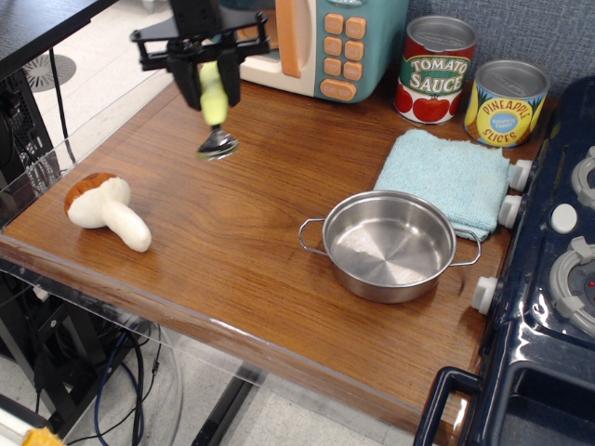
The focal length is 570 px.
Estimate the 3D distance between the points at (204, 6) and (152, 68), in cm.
7.0
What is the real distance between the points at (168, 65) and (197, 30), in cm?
4.2
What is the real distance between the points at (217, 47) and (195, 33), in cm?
2.3
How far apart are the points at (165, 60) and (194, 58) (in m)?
0.02
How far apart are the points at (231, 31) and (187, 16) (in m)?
0.03
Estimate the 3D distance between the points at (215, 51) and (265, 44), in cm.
3.9
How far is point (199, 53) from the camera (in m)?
0.43
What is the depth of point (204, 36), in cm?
41.5
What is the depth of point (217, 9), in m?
0.43
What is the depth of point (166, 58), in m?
0.43
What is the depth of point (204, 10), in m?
0.40
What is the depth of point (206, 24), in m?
0.41
